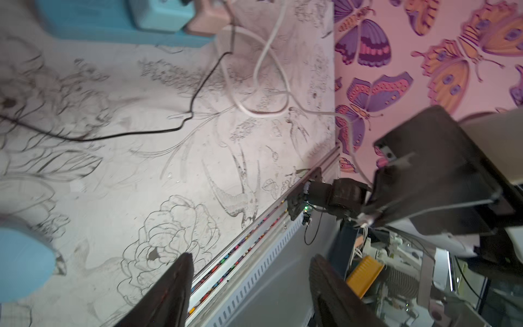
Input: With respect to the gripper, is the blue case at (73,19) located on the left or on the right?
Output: Left
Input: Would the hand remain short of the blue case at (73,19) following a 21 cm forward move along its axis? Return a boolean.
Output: False
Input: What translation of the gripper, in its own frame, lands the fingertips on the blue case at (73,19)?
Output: Left 13.7 cm, then up 11.5 cm, then forward 10.9 cm
